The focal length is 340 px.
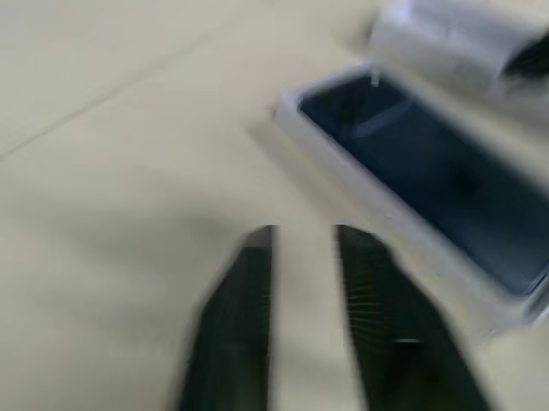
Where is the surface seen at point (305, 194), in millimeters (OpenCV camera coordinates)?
(15, -6, 164)

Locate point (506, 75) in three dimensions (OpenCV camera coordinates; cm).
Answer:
(13.9, -7.9, 20.0)

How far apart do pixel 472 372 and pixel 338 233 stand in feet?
0.151

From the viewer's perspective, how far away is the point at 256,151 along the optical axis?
17.8 cm

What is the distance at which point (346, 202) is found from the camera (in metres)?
0.163

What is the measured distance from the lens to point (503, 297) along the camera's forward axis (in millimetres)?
137

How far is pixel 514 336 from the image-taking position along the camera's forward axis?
5.35 inches

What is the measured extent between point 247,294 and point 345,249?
2.9cm

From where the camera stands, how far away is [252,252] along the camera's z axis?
0.262 ft

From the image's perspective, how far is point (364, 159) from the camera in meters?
0.165

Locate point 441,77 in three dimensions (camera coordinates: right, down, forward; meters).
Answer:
(0.113, -0.088, 0.227)

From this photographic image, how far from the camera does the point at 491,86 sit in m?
0.216

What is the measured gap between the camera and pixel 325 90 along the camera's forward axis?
191 mm

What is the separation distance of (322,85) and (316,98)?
1.3 cm

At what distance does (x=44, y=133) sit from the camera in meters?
0.168
